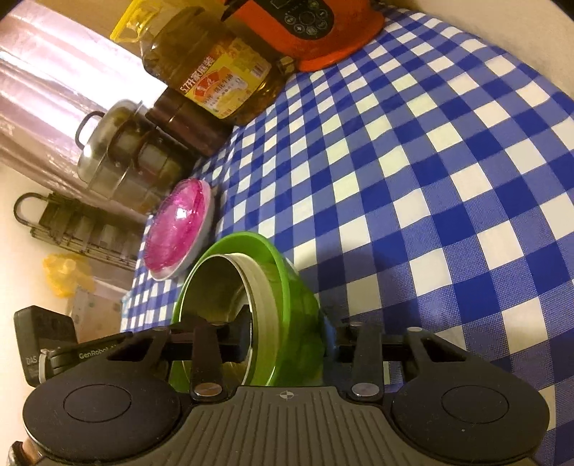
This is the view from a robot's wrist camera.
Which one is more distant from the lens: the spot at x=344, y=26 or the spot at x=487, y=238? spot at x=344, y=26
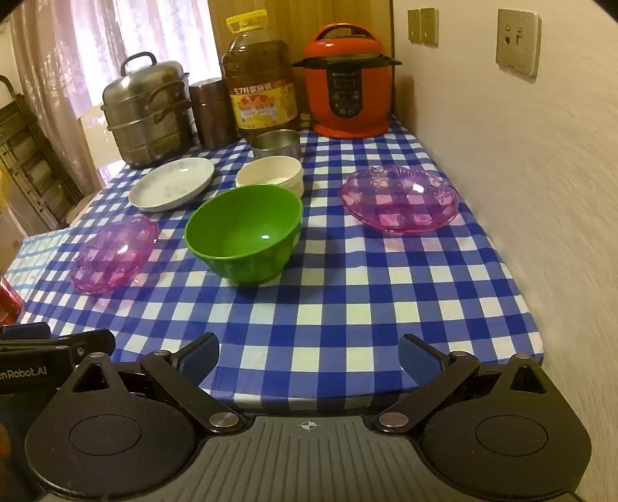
Which one is more distant from the lens: the spot at x=365, y=126 or the spot at x=422, y=324? spot at x=365, y=126
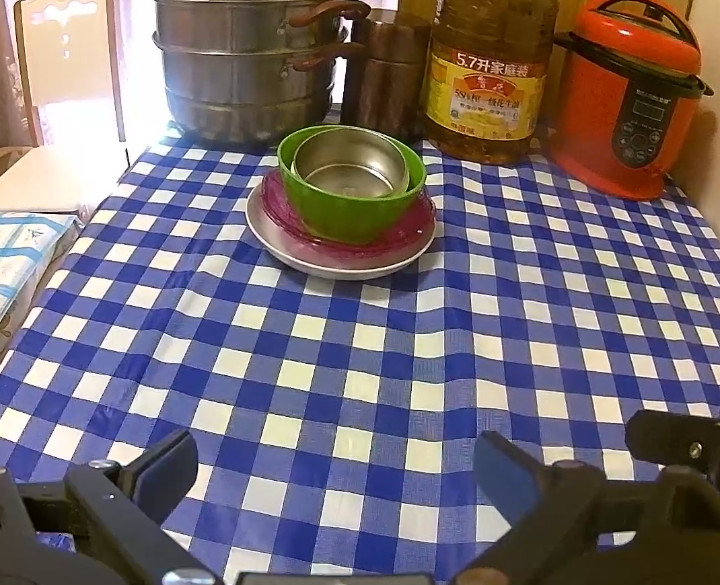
Which one is more distant from the lens: the spot at x=20, y=401 or the spot at x=551, y=38? spot at x=551, y=38
